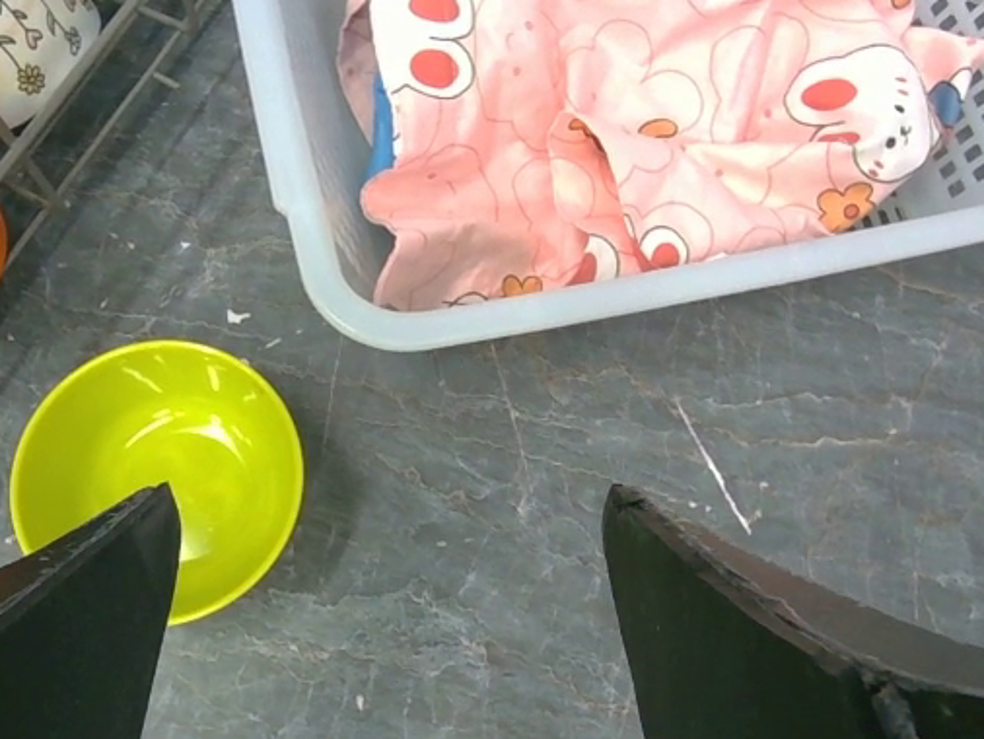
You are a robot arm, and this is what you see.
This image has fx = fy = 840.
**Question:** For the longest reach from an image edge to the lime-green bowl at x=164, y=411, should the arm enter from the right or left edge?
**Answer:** Right.

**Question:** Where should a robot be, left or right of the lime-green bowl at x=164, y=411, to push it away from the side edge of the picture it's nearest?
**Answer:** Left.

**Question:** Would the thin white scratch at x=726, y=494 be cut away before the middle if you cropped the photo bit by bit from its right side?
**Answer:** Yes.

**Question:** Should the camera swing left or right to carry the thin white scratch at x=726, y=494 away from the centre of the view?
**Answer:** Left.

